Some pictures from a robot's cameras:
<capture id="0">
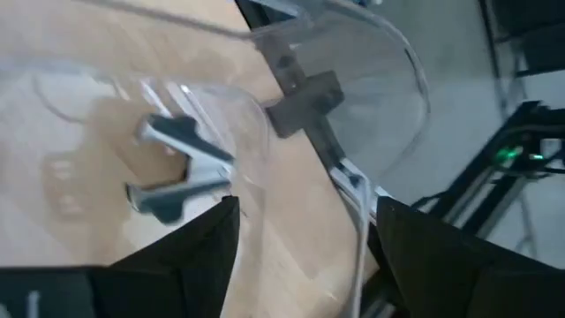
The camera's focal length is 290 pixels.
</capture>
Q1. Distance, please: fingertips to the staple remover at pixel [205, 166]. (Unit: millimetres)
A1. 78 mm

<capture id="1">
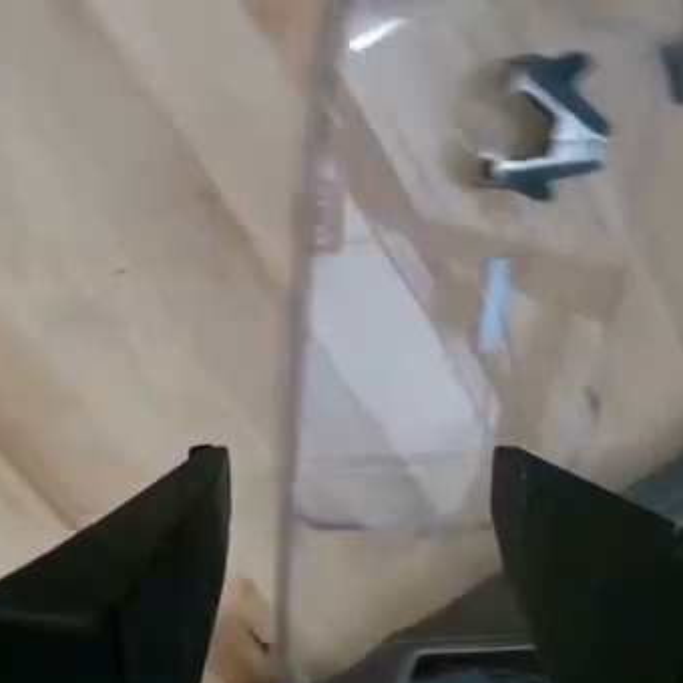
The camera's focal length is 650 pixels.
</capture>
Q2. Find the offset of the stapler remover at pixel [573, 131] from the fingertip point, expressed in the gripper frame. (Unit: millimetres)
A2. 93 mm to the right / 56 mm up / 171 mm forward

